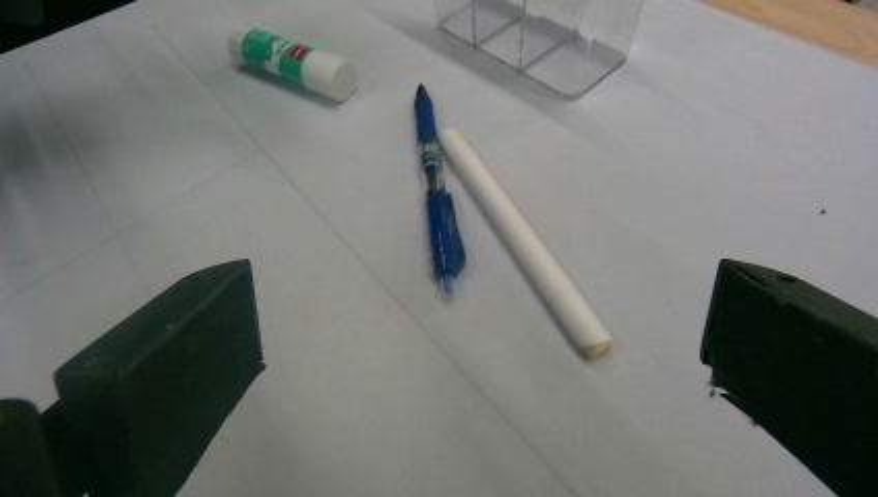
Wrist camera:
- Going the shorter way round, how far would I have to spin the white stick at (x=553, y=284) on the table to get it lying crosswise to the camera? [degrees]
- 65 deg
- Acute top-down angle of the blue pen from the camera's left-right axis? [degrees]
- 83 deg
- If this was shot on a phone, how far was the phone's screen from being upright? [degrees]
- 57 deg
